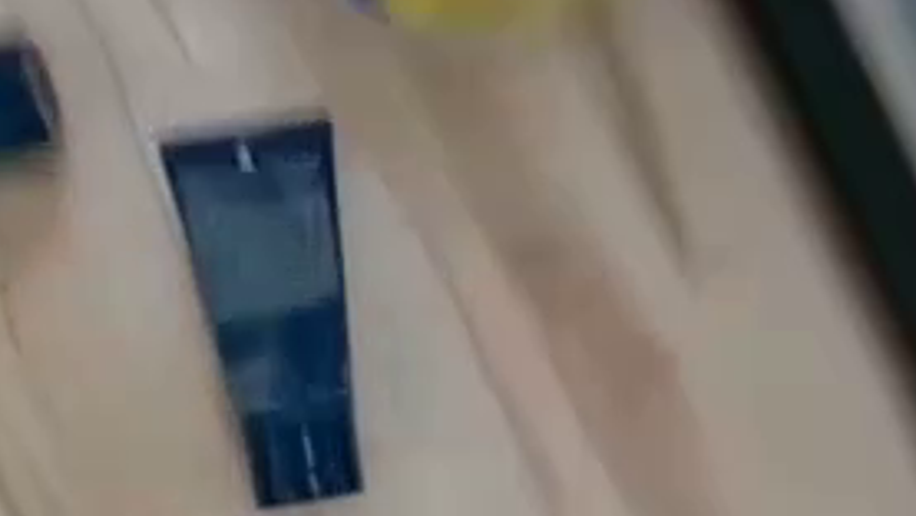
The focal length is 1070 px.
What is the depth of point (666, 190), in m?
0.30
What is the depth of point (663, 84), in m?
0.30
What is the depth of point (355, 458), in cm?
27.4
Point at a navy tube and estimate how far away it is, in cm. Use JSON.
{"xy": [269, 302], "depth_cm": 27.3}
